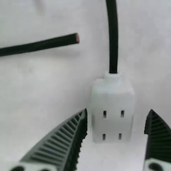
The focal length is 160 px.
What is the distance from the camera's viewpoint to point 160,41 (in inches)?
3.87

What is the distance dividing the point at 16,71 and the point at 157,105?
10.8 cm

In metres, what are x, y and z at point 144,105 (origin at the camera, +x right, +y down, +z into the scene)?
(0.047, 0.016, 0.128)

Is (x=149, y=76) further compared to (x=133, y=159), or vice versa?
(x=133, y=159)

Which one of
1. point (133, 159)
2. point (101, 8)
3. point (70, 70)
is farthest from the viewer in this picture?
point (133, 159)

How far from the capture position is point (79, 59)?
0.343 feet

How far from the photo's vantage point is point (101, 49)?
0.101 meters

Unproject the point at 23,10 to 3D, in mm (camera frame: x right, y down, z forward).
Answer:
(-33, -40, 88)

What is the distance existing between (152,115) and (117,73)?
0.041 metres

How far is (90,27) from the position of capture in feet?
0.307

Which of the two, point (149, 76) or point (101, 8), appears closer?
point (101, 8)

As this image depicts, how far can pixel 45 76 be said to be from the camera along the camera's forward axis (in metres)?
0.111

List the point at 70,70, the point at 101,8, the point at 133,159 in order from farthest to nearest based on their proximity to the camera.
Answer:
the point at 133,159 → the point at 70,70 → the point at 101,8

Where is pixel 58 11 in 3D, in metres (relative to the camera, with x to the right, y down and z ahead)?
(-0.014, -0.040, 0.089)

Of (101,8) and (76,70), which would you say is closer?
(101,8)

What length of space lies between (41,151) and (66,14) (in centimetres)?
7.6

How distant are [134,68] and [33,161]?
0.082m

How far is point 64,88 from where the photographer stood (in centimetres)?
11.8

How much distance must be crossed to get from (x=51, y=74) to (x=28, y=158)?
0.169 feet

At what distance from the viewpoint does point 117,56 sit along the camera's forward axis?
10.1 cm

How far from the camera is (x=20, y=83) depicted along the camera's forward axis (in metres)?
0.114

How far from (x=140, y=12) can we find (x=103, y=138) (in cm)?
8.9

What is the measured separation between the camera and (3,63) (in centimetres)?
10.6
